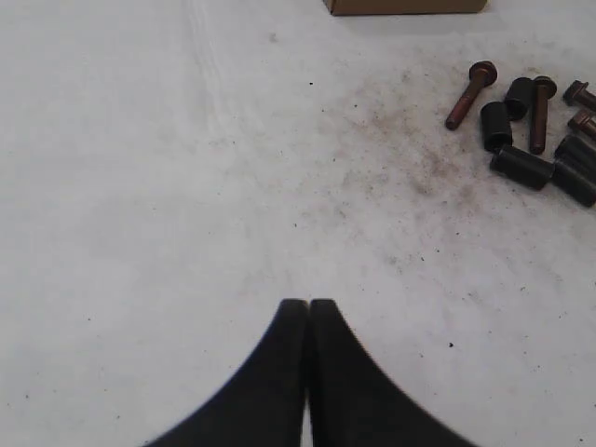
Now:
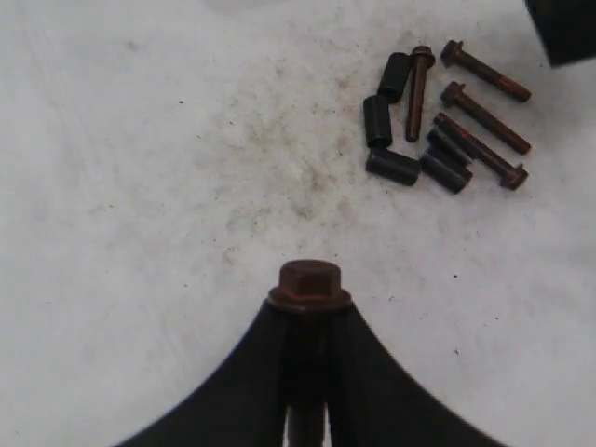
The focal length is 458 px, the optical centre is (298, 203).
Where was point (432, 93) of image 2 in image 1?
[555, 122]
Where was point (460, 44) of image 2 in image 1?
[585, 84]
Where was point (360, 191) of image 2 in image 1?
[484, 184]
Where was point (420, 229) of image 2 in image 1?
[553, 232]
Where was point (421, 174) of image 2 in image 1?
[549, 184]
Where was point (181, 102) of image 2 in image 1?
[310, 83]
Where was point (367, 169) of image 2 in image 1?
[491, 168]
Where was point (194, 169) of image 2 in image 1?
[315, 132]
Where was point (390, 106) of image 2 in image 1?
[512, 123]
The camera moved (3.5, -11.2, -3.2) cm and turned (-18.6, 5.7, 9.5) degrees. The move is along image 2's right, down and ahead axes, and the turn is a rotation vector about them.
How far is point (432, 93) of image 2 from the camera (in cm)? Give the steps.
In image 1: (555, 122)
Lens distortion: small
With the camera's turn undone = (555, 122) rotated by (18.6, -5.7, -9.5) degrees = (497, -81)
Disparity in y = -81 - 93 = -174 px
Pixels from centre = -81 - 203 = -284 px
Depth = (focal length * move down - pixels from centre * move ahead) / disparity = (458 * (-11.2) - (-284) * (-3.2)) / (-174) = (-5129.6 - 908.8) / (-174) = -6038.4 / (-174) = 34.7 cm
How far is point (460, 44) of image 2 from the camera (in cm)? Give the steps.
In image 1: (585, 84)
Lens distortion: small
With the camera's turn undone = (585, 84) rotated by (18.6, -5.7, -9.5) degrees = (528, -133)
Disparity in y = -133 - 44 = -177 px
Pixels from centre = -133 - 203 = -336 px
Depth = (focal length * move down - pixels from centre * move ahead) / disparity = (458 * (-11.2) - (-336) * (-3.2)) / (-177) = (-5129.6 - 1075.2) / (-177) = -6204.8 / (-177) = 35.1 cm
